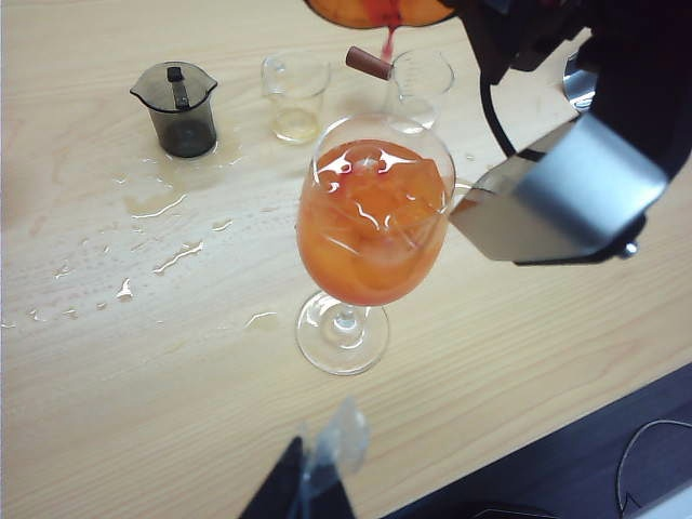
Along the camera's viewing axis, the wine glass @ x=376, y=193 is 0.229 m out.
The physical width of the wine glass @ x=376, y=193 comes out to 0.069 m.
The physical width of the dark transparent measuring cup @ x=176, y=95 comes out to 0.058 m.
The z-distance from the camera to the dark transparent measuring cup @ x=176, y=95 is 0.425 m.
